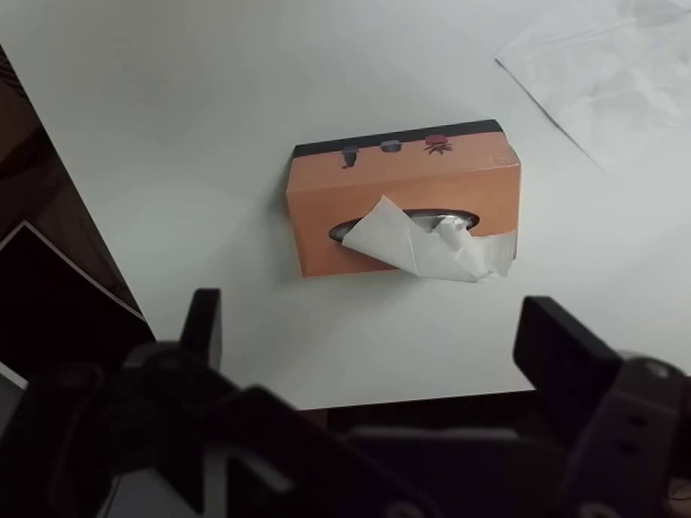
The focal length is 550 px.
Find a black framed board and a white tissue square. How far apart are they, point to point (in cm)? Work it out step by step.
Black framed board: at (40, 299), depth ≈ 152.8 cm
White tissue square: at (422, 250), depth ≈ 52.6 cm
Gap in the image plane ≈ 78.9 cm
Depth gap = 152.8 − 52.6 = 100.2 cm
Total distance = √(gap in the image plane² + depth gap²) = √(78.9² + 100.2²) = 127.5 cm
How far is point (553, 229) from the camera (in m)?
0.711
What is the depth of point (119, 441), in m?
0.113
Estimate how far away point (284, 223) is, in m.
0.754
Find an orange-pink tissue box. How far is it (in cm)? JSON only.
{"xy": [400, 175], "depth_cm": 56.5}
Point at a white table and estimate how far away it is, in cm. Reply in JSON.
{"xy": [176, 89], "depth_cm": 66.4}
